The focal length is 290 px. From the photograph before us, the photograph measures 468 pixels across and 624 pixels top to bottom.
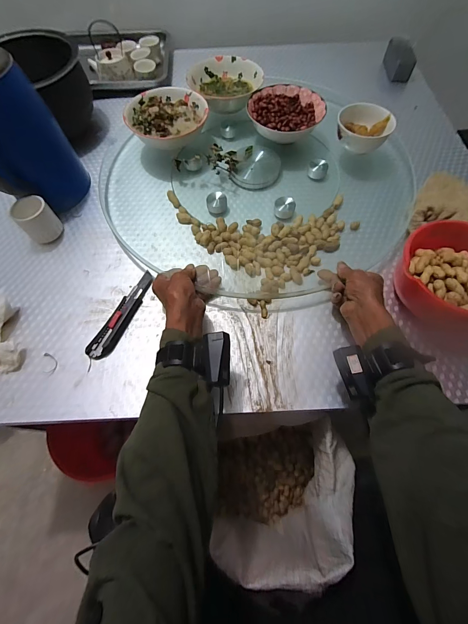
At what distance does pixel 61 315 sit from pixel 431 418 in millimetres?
573

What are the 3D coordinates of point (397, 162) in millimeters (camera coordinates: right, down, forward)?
(375, -343, 665)

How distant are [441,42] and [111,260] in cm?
146.7

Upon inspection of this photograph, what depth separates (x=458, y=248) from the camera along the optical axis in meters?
0.511

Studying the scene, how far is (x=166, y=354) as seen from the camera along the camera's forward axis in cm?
39.2

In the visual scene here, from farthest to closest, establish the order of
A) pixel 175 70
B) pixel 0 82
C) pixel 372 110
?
pixel 175 70
pixel 372 110
pixel 0 82

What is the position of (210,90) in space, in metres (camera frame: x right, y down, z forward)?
(-0.059, -0.542, 0.713)

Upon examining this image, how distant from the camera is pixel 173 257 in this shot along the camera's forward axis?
0.565 m

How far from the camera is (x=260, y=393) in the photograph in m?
0.455

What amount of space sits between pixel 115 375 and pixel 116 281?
0.181 meters

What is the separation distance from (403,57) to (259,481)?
1135 millimetres

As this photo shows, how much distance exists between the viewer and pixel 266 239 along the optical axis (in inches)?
21.77

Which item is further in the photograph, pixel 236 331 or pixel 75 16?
pixel 75 16

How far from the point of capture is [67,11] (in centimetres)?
101.7

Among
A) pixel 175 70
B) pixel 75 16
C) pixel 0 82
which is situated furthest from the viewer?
pixel 75 16

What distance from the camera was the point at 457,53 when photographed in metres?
1.076

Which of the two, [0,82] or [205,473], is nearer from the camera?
[205,473]

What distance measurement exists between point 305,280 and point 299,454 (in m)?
0.404

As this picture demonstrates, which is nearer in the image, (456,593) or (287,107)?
(456,593)

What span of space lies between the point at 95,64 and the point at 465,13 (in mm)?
1258

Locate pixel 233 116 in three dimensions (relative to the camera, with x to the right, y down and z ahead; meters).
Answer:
(-0.001, -0.463, 0.687)

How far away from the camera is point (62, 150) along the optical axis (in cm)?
58.7

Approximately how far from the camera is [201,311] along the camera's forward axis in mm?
455
